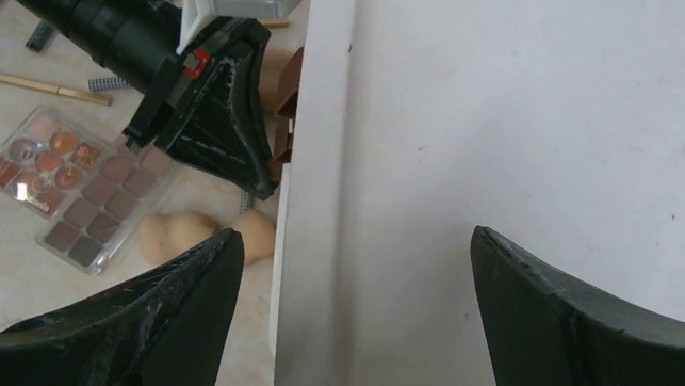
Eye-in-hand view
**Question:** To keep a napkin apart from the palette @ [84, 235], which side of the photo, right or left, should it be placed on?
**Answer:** right

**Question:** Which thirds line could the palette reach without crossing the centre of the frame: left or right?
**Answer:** left

